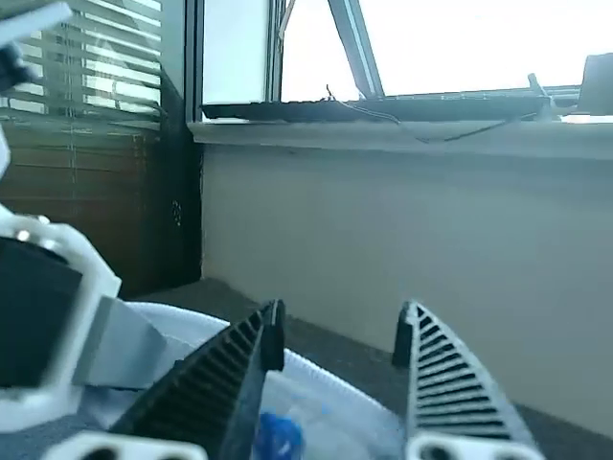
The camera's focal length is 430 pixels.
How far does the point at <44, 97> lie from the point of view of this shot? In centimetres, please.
58.1 centimetres
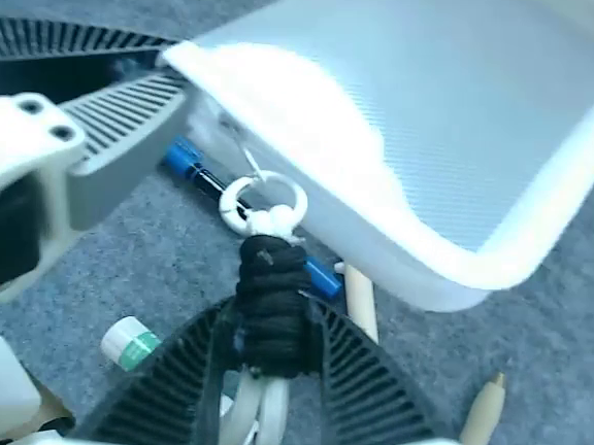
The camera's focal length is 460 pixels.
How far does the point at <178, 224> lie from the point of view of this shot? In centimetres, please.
24.6 centimetres
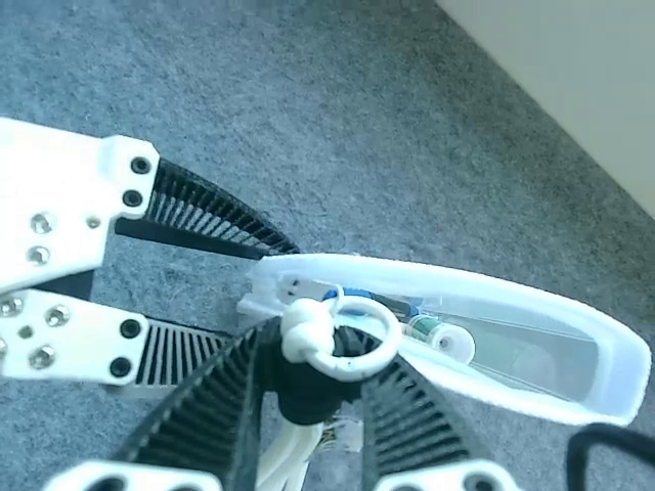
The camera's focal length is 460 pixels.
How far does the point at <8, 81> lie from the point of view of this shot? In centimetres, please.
32.0 centimetres
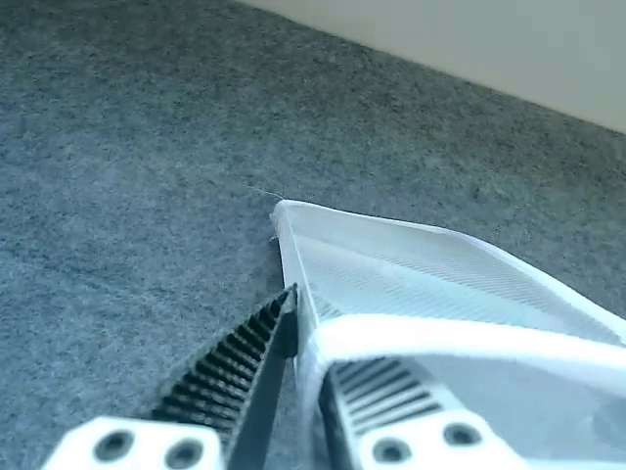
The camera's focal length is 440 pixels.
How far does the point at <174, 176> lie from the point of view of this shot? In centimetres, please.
33.6 centimetres
